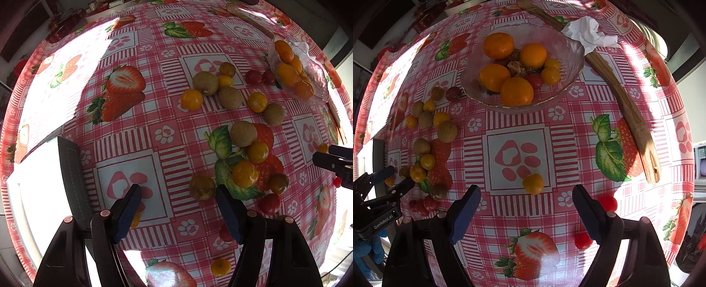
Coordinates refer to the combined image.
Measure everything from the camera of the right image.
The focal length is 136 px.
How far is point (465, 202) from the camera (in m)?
0.081
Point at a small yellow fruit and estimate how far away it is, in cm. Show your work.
Location: (533, 184)
Opposite edges: (523, 187), (543, 181)
Size in pixels = √((543 - 523)² + (187 - 181)²) = 21 px
Physical size ≈ 2.0 cm
Depth = focal length × physical size / size in pixels = 136 × 2.0 / 21 = 13.0 cm
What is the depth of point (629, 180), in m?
0.125
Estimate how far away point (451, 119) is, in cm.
16.0
